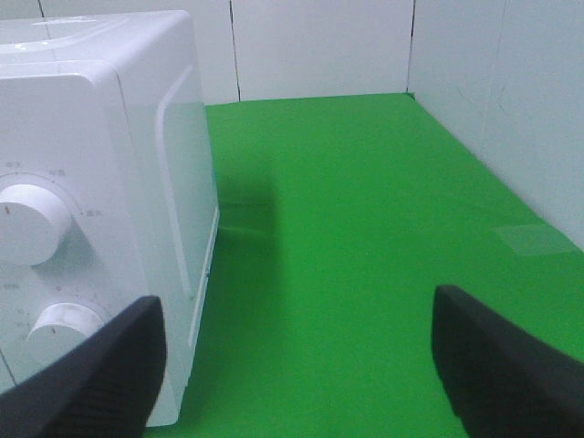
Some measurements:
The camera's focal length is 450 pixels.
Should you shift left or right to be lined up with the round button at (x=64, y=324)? Left.
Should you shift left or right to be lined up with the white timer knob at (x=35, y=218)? Left.
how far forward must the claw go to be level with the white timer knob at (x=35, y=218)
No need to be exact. 10 centimeters.
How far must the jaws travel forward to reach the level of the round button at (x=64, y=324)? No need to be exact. 11 centimeters.
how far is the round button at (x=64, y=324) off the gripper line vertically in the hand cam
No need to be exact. 8 centimeters down.
